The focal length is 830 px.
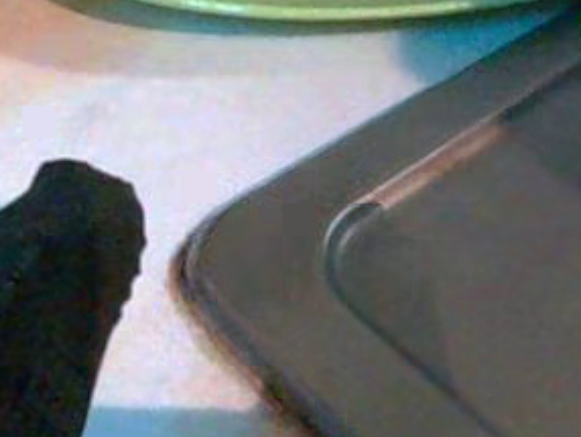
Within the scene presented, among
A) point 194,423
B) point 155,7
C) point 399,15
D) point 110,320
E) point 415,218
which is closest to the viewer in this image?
point 110,320

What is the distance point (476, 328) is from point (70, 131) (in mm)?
111

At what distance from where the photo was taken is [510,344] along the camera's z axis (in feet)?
0.483

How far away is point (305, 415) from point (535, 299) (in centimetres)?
4.9

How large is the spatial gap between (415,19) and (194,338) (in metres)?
0.115

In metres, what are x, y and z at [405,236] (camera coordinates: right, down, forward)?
(0.023, 0.004, 0.165)

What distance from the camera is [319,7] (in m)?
0.205

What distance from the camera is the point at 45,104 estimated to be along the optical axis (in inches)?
8.32

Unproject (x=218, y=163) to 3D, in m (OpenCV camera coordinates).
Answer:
(-0.017, -0.013, 0.190)

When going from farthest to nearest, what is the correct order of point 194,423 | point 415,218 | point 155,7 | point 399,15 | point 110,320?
point 155,7 > point 399,15 > point 415,218 > point 194,423 > point 110,320

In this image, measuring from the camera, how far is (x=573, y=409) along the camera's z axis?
0.453 feet

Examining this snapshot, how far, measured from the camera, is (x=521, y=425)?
13.6 centimetres

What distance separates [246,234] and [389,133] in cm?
4.3

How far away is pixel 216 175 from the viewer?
186mm

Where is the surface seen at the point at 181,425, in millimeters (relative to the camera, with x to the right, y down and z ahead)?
(-19, 35, 145)

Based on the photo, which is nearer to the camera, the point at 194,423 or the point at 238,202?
the point at 194,423

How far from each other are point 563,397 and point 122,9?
167 millimetres

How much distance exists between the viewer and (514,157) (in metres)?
0.180

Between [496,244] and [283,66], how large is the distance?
81mm

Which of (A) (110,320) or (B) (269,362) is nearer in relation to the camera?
(A) (110,320)

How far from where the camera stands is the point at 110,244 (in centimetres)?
9.2

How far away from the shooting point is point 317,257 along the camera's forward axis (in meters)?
0.162

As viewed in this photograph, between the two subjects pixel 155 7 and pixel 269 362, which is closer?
pixel 269 362
